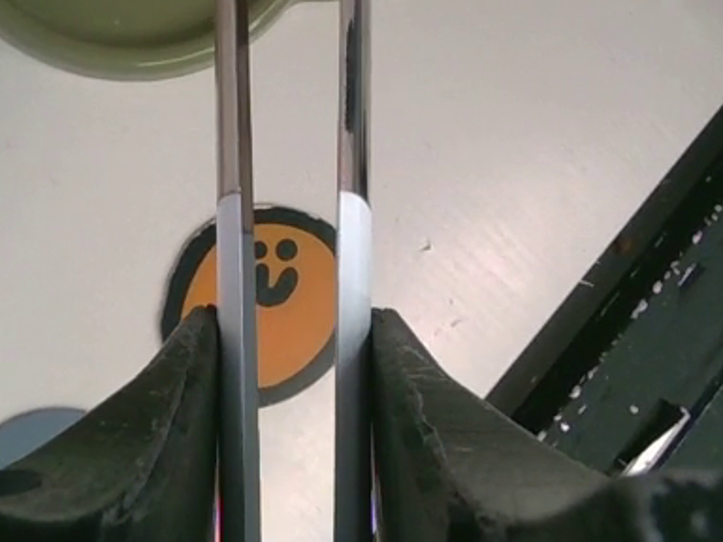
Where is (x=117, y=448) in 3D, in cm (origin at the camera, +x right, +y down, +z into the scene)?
(-2.5, 1.8, 8.3)

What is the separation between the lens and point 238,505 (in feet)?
0.384

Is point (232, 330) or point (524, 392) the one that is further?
point (524, 392)

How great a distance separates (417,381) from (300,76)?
268mm

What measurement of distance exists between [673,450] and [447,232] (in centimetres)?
16.0

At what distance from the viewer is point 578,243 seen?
1.313 feet

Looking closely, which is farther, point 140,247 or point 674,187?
point 674,187

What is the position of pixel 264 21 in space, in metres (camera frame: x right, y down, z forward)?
(-0.042, -0.106, 0.338)

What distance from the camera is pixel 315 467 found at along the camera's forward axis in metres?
0.365

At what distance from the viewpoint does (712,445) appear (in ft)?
1.383

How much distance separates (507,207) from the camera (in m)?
0.387

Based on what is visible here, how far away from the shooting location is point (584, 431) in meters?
0.402

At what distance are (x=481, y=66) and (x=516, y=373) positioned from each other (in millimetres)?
146

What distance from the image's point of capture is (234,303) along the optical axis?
0.130 metres

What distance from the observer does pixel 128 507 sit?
62 mm

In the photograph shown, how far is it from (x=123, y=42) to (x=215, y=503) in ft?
0.844

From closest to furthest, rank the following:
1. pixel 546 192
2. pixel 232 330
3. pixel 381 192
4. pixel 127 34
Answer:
pixel 232 330 → pixel 127 34 → pixel 381 192 → pixel 546 192

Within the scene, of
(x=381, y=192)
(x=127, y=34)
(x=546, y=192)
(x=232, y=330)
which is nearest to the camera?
(x=232, y=330)

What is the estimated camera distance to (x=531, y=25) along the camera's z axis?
1.266ft

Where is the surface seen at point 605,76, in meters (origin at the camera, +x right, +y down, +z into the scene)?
(0.119, -0.096, 0.400)

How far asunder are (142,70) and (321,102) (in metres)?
0.080

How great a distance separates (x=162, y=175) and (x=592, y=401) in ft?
0.755

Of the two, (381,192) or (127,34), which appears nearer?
(127,34)
